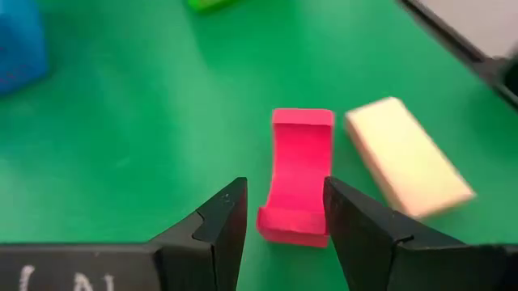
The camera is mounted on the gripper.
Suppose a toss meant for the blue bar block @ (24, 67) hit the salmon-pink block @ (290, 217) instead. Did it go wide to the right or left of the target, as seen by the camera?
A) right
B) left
A
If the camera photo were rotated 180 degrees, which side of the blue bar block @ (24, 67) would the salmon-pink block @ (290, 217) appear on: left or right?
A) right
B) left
B
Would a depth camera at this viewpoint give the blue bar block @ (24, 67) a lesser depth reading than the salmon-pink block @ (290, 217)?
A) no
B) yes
A
